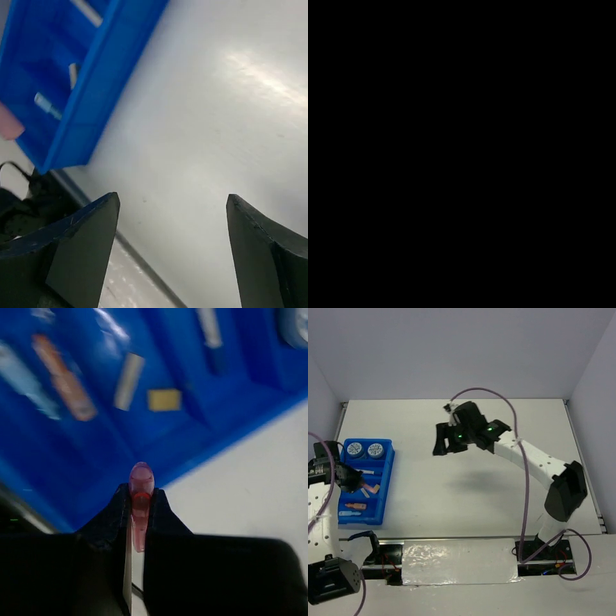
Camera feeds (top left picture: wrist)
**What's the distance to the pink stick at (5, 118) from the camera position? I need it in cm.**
32.4

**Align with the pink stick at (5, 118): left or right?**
left

